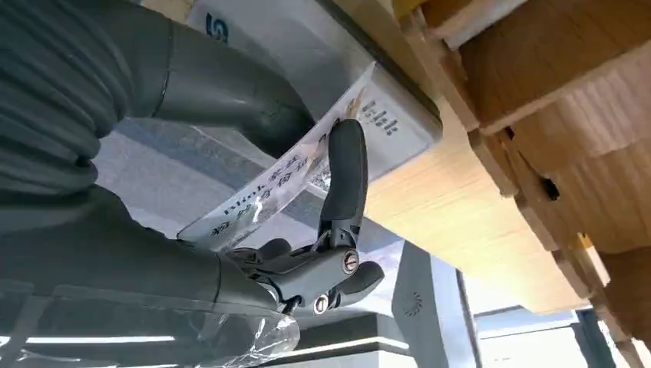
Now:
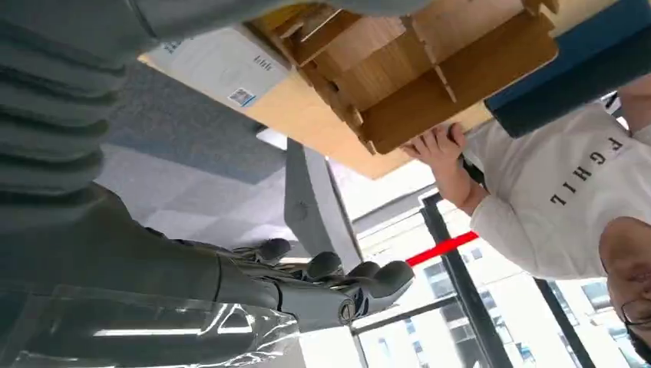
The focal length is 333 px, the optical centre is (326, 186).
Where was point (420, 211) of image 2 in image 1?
[571, 326]
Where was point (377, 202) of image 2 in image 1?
[509, 299]
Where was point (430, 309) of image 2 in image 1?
out of view
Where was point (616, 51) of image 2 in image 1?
out of view
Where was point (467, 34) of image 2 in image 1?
out of view
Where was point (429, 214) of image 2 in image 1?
[585, 333]
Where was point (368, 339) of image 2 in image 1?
out of view
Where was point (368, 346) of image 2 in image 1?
out of view
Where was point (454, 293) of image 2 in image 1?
out of view
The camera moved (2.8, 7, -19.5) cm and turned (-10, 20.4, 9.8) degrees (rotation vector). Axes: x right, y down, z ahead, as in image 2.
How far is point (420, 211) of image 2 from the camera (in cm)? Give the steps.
In image 1: (571, 326)
Lens distortion: small
With the camera's turn undone = (571, 326) rotated by (10, -20.4, -9.8) degrees = (426, 219)
Disparity in y = 219 - 211 = 8 px, too small to triangulate
Depth ~ 371.3 cm
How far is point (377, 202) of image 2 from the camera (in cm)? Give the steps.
In image 1: (509, 299)
Lens distortion: small
With the camera's turn undone = (509, 299) rotated by (10, -20.4, -9.8) degrees = (381, 209)
Disparity in y = 209 - 202 = 7 px, too small to triangulate
Depth ~ 353.6 cm
